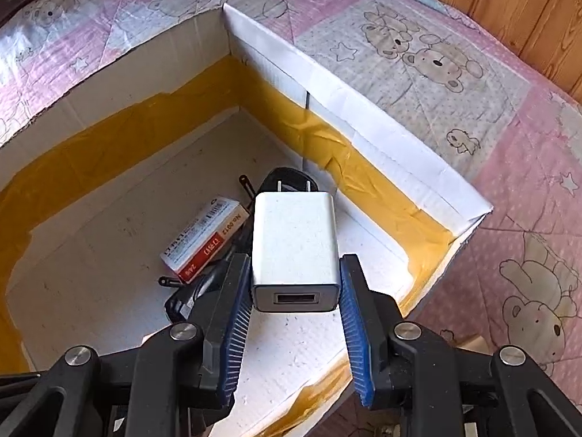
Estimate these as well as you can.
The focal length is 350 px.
The span of the white charger @ <295, 251> from edge to edge is 3 cm.
Between the white charger @ <295, 251> and the pink quilt @ <398, 48>, the one more in the foreground is the white charger.
